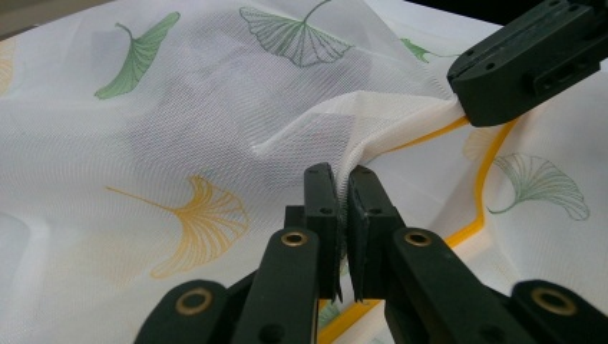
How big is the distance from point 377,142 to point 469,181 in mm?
102

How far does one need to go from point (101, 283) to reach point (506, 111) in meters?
0.185

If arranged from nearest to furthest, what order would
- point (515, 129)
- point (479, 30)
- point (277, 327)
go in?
1. point (277, 327)
2. point (515, 129)
3. point (479, 30)

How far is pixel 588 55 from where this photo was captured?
0.292ft

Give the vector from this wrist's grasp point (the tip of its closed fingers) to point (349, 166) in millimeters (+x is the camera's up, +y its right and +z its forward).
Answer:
(9, 5, -14)

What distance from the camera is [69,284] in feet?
0.484

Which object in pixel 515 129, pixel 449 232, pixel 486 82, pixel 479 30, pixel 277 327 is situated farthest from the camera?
pixel 479 30

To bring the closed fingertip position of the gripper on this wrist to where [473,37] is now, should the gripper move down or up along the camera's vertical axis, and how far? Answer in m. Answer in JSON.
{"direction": "up", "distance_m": 0.132}

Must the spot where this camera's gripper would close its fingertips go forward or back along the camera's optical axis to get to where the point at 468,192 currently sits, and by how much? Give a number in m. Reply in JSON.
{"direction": "forward", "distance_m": 0.058}

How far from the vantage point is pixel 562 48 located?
9.1cm

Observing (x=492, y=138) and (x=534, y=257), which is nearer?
(x=534, y=257)

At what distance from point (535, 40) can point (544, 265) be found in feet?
0.349

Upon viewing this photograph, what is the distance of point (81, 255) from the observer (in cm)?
15.8

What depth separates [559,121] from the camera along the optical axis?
0.674 feet

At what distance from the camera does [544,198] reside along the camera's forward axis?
16.7cm

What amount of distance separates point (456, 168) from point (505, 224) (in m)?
0.041

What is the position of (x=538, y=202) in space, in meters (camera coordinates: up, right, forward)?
(-0.017, 0.125, 0.165)

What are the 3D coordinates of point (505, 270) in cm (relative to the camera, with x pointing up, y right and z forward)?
(-4.6, 9.3, 14.3)

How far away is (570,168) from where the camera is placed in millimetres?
179

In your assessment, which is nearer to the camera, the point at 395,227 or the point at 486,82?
the point at 395,227

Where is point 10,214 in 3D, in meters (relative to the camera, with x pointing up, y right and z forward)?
(-0.024, -0.166, 0.175)

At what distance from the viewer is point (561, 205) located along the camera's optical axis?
16.3 cm

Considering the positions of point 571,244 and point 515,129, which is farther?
point 515,129

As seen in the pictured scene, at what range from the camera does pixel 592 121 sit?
0.668 ft

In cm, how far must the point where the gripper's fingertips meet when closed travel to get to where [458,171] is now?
10.6

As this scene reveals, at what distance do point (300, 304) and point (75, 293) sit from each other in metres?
0.146
